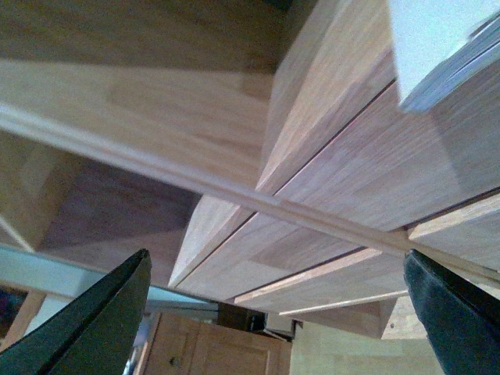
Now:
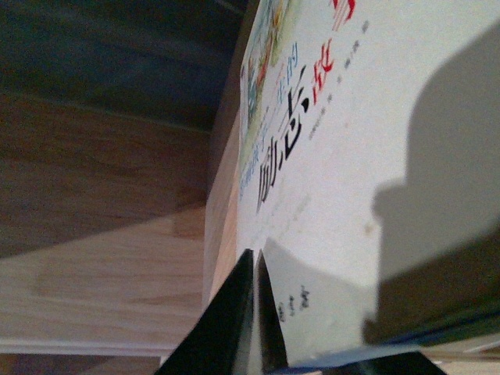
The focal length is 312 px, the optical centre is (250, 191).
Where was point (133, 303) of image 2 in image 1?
[197, 136]
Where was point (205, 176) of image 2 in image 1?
[276, 48]
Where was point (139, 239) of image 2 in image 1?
[207, 84]
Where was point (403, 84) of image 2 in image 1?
out of view
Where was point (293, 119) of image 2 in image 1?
out of view
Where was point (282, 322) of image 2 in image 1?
out of view
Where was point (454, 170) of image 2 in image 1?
out of view
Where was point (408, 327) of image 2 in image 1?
on the gripper
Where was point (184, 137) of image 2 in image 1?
[259, 7]
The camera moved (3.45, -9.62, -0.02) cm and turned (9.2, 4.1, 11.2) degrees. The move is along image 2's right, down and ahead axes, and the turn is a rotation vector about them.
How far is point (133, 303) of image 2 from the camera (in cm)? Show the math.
Match in image 1: (197, 136)
Lens distortion: small
Corrected for the turn = (197, 136) rotated by (-9.2, -4.1, -11.2) degrees = (170, 199)
Parallax in y = 199 - 303 = -104 px
Pixels from centre = 199 - 191 = 8 px
Depth = (focal length · move down - pixels from centre · move ahead) / parallax = (312 · (-9.62) - 8 · (-0.02)) / (-104) = (-3001.44 - (-0.16)) / (-104) = -3001.28 / (-104) = 28.9 cm
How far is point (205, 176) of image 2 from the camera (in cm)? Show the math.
Match in image 1: (276, 48)
Lens distortion: small
Corrected for the turn = (276, 48) rotated by (-9.2, -4.1, -11.2) degrees = (231, 105)
Parallax in y = 105 - 176 = -71 px
Pixels from centre = 105 - 191 = -86 px
Depth = (focal length · move down - pixels from centre · move ahead) / parallax = (312 · (-9.62) - (-86) · (-0.02)) / (-71) = (-3001.44 - 1.72) / (-71) = -3003.16 / (-71) = 42.3 cm
